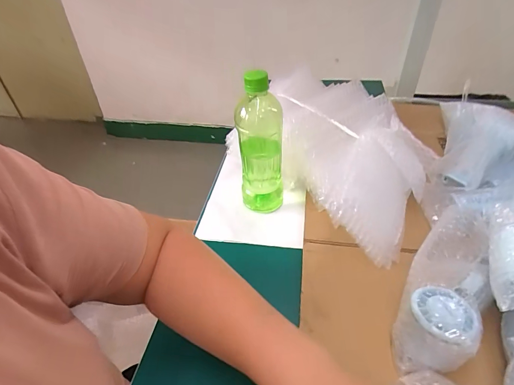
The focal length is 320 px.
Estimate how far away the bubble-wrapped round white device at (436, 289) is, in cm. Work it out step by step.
Opposite edges: (456, 205), (407, 372)
Real size ≈ 18.9 cm
Size in the image = √((456 − 407)² + (372 − 205)²) = 174 px
Distance from the camera = focal length × real size / size in the image = 320 × 18.9 / 174 = 34.8 cm
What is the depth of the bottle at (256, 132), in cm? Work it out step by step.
Opposite edges: (257, 69), (259, 212)
Real size ≈ 20.5 cm
Size in the image = √((259 − 257)² + (212 − 69)²) = 143 px
Distance from the camera = focal length × real size / size in the image = 320 × 20.5 / 143 = 45.9 cm
